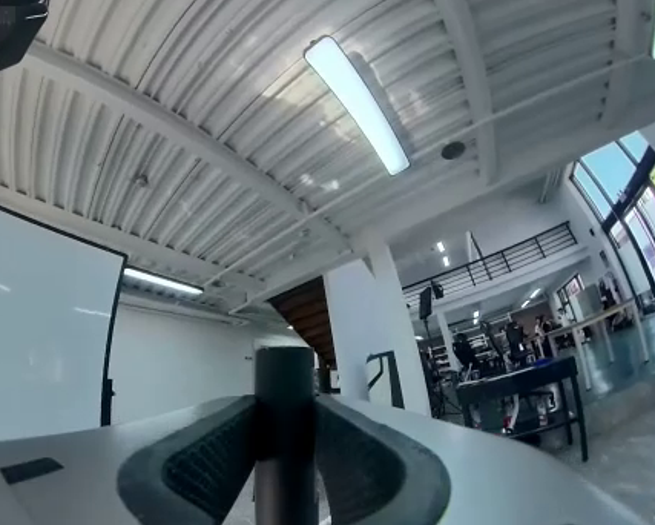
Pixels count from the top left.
<question>is the surface at column 213, row 318 more distant from the lens than the surface at column 284, row 125</question>
<answer>yes</answer>
<question>Which of the two, the surface at column 344, row 330 or the ceiling lamp at column 355, row 103, is further from the camera?</question>
<answer>the surface at column 344, row 330</answer>
<question>depth from camera for the surface at column 246, row 212
(in feet)</question>
<answer>approximately 8.2 feet</answer>
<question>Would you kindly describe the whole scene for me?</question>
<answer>The view tilts up inside a large, white industrial-style room with a corrugated ceiling and long bright light fixtures. A white board with a dark frame stands on the left, while the right side shows a dark table, a railed upper level, tall windows and some cluttered equipment. In the foreground, a dark upright cylinder and black gripper-like parts sit in front of a pale surface.</answer>
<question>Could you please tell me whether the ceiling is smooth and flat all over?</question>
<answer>No, it's corrugated with beams.</answer>
<question>Now find how far the surface at column 327, row 340 is from the ceiling lamp at column 355, row 103. (in feet)</question>
<answer>approximately 13.9 feet</answer>
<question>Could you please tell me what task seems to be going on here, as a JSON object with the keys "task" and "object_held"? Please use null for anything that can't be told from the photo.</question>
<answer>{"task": null, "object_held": null}</answer>
